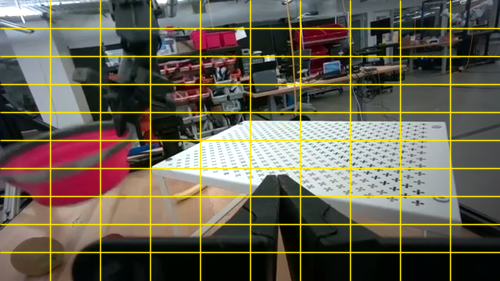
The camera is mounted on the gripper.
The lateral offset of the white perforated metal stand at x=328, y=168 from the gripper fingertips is 66 mm right.
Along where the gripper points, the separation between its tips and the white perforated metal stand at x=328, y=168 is 129 mm.
